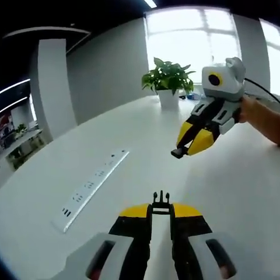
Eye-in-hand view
What's the depth of the worktop at <245, 192> in this frame (m)? No need to be exact.
Answer: 0.15
How far is the spot at <69, 66> located from the spot at <72, 120> (m)? No need to be exact.
Answer: 1.76
Which of the spot at <246, 65> or the spot at <237, 166> is the shorter distance from the camera?
Answer: spot at <237, 166>
Of the two, the spot at <72, 120> and the spot at <175, 193>, which is closest to the camera?
Answer: spot at <175, 193>
Straight-line distance, the spot at <237, 166> to the worktop at <245, 192> (m)? No need to be exact.
Answer: 0.08
Tell which is farther away: the spot at <143, 219> or the spot at <69, 66>.
Answer: spot at <69, 66>
Looking at this photo, what's the depth of the spot at <157, 224> (m)? No need to be exact.
Answer: 0.15
Not the pixel distance, the real one: how far is the spot at <157, 224> from the spot at <143, 219> (m)? No need to be exact.
Answer: 0.10
